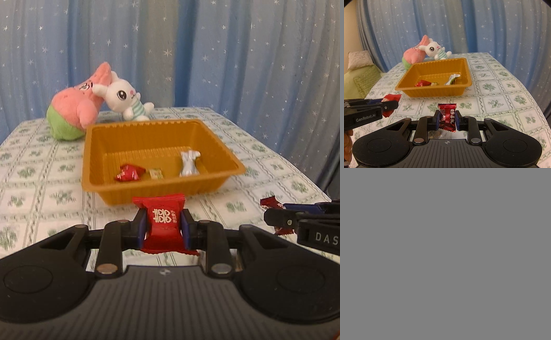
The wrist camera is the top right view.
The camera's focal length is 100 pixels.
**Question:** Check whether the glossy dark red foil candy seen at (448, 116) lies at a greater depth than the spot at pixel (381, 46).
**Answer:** No

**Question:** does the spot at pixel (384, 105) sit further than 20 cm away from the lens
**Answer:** No

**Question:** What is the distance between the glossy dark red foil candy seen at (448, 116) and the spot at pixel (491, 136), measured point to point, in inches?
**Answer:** 3.3 in

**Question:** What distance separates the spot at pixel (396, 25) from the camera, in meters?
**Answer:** 0.773 m

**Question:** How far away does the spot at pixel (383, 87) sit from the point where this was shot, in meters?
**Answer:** 0.468 m

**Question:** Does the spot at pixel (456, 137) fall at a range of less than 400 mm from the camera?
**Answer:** Yes

